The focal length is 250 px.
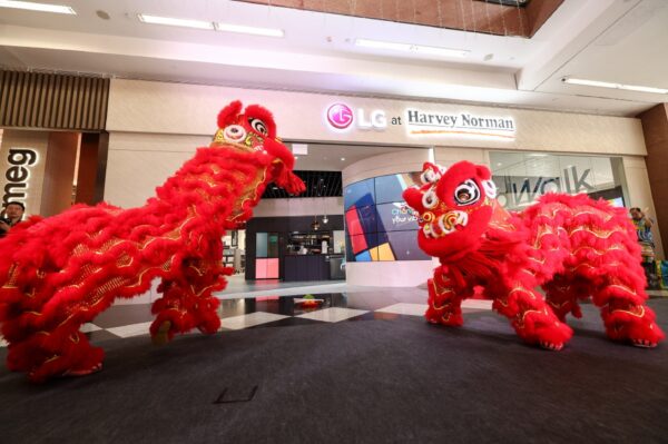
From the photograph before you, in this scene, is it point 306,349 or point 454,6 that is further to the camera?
point 454,6

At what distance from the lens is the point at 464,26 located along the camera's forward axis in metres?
3.17

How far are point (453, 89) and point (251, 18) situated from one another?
2973 mm

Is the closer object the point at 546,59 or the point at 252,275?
the point at 546,59

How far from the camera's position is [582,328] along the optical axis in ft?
4.72

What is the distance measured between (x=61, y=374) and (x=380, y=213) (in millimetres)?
4365

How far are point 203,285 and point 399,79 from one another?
3.69m

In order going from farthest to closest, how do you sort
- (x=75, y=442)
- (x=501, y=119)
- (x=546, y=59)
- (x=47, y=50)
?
(x=501, y=119)
(x=546, y=59)
(x=47, y=50)
(x=75, y=442)

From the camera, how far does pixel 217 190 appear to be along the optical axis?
112cm

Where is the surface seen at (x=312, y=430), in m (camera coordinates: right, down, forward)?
(-0.05, 0.47, 0.57)

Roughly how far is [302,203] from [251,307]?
21.9ft

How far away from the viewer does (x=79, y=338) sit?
0.93m

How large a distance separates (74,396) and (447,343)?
1.39 meters

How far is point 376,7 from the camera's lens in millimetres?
2955

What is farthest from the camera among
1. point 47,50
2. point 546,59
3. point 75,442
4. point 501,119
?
point 501,119

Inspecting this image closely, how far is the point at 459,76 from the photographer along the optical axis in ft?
12.7

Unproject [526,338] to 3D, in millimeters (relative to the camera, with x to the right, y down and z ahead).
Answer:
(835, 508, 1106)

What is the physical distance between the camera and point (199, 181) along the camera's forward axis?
3.65ft

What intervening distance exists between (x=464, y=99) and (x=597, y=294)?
3889 millimetres

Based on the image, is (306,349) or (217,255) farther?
(217,255)

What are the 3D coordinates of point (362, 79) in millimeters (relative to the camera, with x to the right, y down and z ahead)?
(405, -2031, 3627)

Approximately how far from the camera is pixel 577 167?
4.85 meters

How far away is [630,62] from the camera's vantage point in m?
3.45
